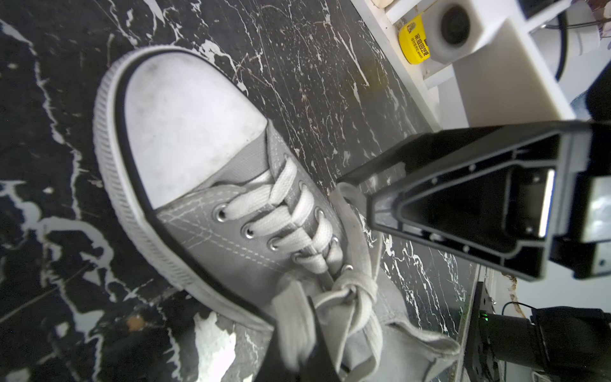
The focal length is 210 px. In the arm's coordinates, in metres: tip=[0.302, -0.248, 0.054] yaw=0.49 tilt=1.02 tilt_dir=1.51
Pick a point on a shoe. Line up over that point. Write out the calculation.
Shoe: pixel (226, 214)
Going straight down, the gripper lands at: (268, 300)
Error right in the picture ~ -0.034 m
Error up in the picture ~ 0.036 m
Picture right, in the arm's axes = (cos(yaw), sin(yaw)) = (cos(0.49), sin(0.49)) = (0.882, 0.471)
Picture up, in the arm's axes = (-sin(yaw), cos(yaw)) = (-0.471, 0.882)
Move = error right * picture right + error up * picture up = -0.034 * (0.882, 0.471) + 0.036 * (-0.471, 0.882) = (-0.047, 0.016) m
Goal = tip + move = (0.302, -0.248) + (-0.047, 0.016) = (0.255, -0.232) m
Distance to move = sqrt((-0.047)**2 + 0.016**2) = 0.050 m
Lined up already (within 0.02 m)? 0.050 >= 0.02, so no
